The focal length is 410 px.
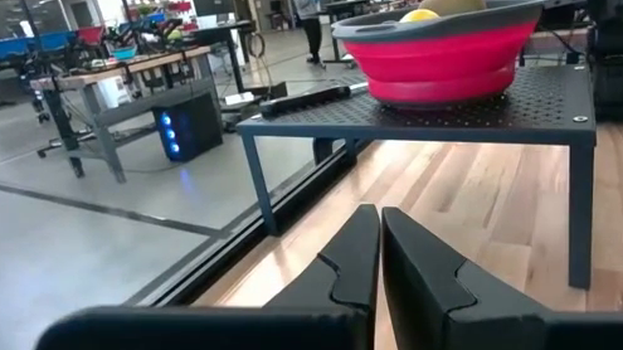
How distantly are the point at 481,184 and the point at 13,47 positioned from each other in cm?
532.4

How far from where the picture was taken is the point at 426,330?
0.068 meters

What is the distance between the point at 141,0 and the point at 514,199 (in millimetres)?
4356

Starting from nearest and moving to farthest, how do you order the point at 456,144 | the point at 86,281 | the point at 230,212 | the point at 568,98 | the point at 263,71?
the point at 568,98 < the point at 456,144 < the point at 86,281 < the point at 230,212 < the point at 263,71

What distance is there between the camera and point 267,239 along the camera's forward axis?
45.5cm

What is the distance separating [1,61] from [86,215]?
2677mm

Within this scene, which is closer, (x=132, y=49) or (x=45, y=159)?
(x=132, y=49)

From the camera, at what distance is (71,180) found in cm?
359.5

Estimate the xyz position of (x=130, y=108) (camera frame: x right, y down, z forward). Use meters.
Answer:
(-1.473, -0.543, 3.426)

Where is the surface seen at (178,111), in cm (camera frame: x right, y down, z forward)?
(-110.7, -53.4, 348.3)

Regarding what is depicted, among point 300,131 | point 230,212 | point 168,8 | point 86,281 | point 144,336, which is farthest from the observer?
point 168,8

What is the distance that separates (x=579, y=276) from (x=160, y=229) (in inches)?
96.69

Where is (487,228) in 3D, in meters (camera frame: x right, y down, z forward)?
(0.168, 0.051, 0.377)

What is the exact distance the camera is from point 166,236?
238.1 cm

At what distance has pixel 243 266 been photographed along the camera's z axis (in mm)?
414

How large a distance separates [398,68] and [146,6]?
4176 mm

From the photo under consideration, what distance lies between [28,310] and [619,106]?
7.767 feet

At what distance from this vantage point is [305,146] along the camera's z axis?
10.752 feet

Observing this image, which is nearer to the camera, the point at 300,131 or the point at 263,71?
the point at 300,131

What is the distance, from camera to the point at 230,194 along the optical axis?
2.750m

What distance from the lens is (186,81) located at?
13.027 feet

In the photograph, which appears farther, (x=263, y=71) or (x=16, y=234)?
(x=263, y=71)

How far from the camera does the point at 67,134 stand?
353.2cm
